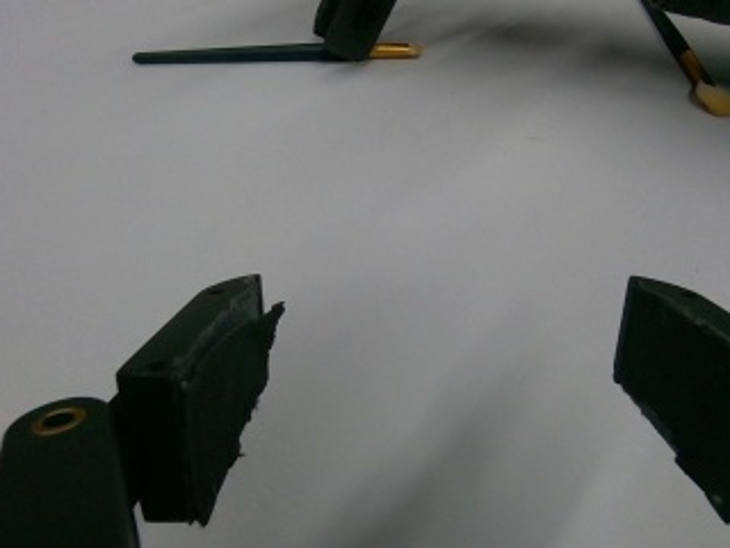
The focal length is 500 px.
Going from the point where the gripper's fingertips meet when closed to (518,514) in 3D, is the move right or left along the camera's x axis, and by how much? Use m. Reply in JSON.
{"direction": "right", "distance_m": 0.026}

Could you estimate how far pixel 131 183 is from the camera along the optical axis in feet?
0.692

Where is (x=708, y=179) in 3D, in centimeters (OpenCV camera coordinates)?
(16.5, -4.5, 22.5)

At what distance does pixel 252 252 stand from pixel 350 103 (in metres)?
0.103

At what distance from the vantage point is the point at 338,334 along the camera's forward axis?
0.170 metres

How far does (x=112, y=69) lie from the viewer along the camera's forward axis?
10.17 inches

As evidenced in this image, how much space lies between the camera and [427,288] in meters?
0.183

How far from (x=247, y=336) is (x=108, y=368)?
3.74 inches

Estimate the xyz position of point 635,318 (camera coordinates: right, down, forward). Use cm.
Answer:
(5.1, 0.8, 8.9)

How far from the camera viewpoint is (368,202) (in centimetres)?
20.9

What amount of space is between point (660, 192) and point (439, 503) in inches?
6.84

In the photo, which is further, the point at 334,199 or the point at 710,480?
the point at 334,199

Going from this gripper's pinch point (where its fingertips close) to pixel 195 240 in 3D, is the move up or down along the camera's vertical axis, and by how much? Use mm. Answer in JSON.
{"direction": "up", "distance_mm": 20}

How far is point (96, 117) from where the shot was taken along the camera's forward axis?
235 millimetres

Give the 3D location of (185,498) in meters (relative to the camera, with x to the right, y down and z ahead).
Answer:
(-0.025, 0.031, 0.070)

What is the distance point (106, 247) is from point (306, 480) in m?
0.116

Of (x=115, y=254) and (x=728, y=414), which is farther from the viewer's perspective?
(x=115, y=254)

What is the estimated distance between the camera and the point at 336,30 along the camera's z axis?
25.3 cm

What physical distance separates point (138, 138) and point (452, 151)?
14.2cm

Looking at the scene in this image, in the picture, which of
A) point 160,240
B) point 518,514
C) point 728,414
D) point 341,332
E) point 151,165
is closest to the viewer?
point 728,414

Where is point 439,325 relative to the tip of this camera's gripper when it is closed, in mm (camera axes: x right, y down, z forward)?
(9, 11, 61)

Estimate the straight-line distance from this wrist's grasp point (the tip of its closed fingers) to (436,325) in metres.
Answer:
0.062

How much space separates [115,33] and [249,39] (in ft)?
0.237

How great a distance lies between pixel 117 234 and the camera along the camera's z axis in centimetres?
19.4

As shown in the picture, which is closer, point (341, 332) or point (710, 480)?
point (710, 480)

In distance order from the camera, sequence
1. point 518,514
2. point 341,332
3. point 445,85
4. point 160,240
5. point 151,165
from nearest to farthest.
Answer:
point 518,514, point 341,332, point 160,240, point 151,165, point 445,85

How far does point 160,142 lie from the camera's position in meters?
0.227
